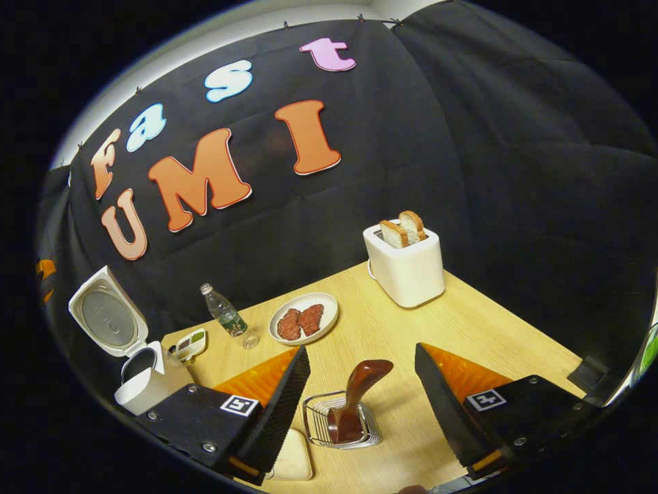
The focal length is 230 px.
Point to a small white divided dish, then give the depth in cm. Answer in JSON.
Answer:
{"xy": [189, 344], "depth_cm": 60.3}

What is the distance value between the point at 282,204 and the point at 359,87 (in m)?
0.57

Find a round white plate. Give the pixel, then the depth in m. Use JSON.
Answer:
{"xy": [303, 317], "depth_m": 0.546}

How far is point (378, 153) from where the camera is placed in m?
0.69

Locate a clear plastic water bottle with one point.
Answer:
(226, 317)

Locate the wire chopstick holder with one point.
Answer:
(341, 418)

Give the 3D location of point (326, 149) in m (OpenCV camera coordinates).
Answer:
(-0.018, -0.370, 0.672)

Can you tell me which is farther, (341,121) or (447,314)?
(341,121)

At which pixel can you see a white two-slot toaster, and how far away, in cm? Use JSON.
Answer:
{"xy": [406, 267], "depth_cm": 38.6}

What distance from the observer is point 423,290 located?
1.336 ft

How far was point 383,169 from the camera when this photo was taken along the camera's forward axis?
719mm

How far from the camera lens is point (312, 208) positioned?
0.73 m

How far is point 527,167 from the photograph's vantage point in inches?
16.49

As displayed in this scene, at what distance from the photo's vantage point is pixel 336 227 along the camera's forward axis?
30.23 inches

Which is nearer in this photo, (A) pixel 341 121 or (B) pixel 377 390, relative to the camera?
(B) pixel 377 390

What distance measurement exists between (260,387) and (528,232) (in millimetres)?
821

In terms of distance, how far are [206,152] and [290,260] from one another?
1.786 ft

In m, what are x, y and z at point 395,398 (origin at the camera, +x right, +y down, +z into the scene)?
(0.092, 0.267, 0.247)

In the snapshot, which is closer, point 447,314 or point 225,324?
point 447,314

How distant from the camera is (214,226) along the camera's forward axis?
699 millimetres

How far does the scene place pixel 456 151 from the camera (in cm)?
67.6

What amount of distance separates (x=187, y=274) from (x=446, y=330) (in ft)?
2.92

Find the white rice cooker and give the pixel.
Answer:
(139, 384)
